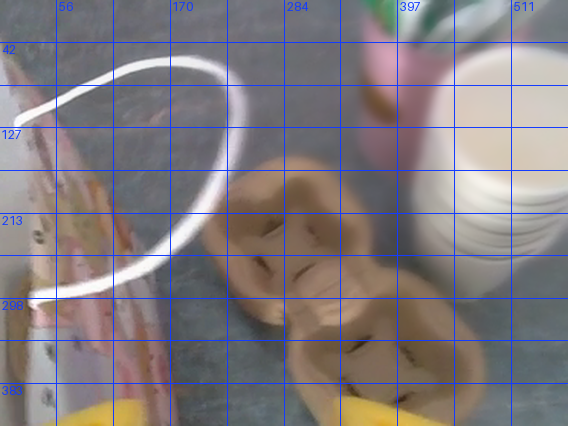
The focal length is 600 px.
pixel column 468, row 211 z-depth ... 12.6 inches
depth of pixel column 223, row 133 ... 21.6 inches
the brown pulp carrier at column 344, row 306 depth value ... 15.3 inches
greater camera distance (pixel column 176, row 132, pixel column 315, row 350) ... pixel column 176, row 132
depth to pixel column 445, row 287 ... 16.9 inches
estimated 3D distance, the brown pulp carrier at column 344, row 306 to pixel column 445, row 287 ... 3.4 inches
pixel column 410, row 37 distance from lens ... 14.6 inches
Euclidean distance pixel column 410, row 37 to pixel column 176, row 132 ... 10.2 inches
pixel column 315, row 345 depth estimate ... 15.5 inches
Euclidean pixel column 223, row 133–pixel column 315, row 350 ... 9.4 inches
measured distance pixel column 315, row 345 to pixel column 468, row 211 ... 5.4 inches
